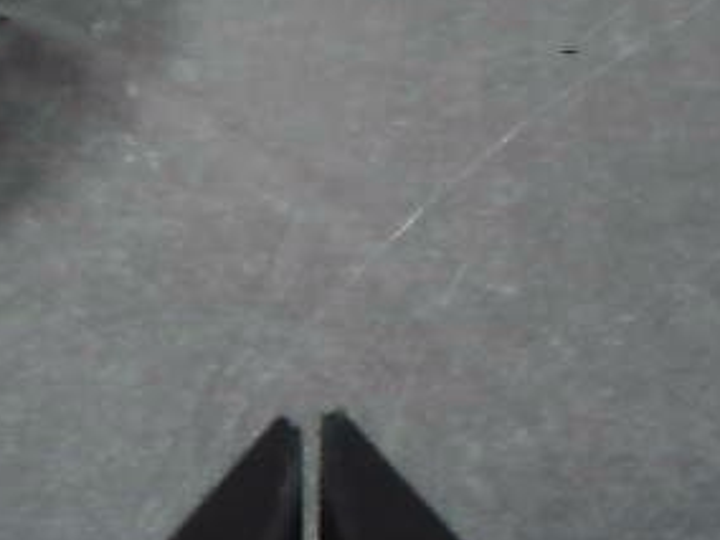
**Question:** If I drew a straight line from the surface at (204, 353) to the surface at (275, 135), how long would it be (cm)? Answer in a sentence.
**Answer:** The estimated distance from the surface at (275, 135) to the surface at (204, 353) is 11.0 centimetres.

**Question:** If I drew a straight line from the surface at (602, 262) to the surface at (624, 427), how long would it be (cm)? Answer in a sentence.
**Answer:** The estimated distance from the surface at (624, 427) to the surface at (602, 262) is 6.5 centimetres.

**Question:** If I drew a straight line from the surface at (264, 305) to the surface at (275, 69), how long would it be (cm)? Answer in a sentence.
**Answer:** The estimated distance from the surface at (275, 69) to the surface at (264, 305) is 13.7 centimetres.

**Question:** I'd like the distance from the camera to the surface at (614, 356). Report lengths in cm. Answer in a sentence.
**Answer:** Along the camera's viewing axis, the surface at (614, 356) is 30.9 centimetres out.

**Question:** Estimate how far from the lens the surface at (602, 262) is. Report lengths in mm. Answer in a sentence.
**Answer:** The distance from the camera to the surface at (602, 262) is 339 millimetres.

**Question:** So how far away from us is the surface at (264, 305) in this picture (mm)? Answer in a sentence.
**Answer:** The range from the camera to the surface at (264, 305) is 321 millimetres.

